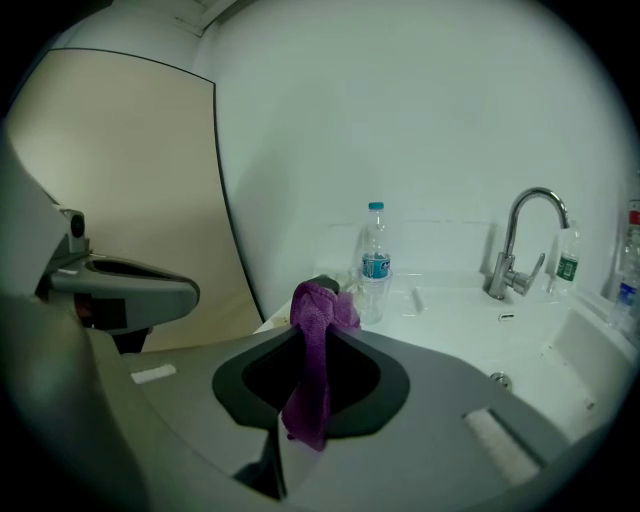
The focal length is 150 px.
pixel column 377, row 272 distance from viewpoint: 306 mm.
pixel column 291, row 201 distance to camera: 451 mm.
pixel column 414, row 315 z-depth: 271 mm.
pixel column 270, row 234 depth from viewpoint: 511 mm.
